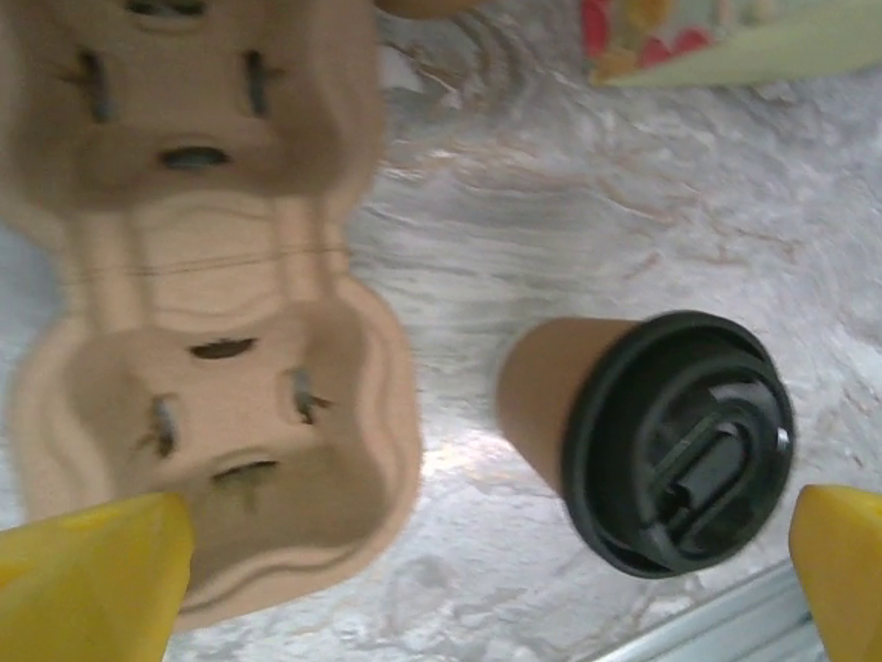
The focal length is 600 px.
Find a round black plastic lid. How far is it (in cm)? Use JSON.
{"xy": [680, 429], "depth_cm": 17.8}
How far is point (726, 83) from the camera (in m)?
0.298
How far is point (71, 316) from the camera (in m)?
0.152
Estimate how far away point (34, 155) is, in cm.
15.1
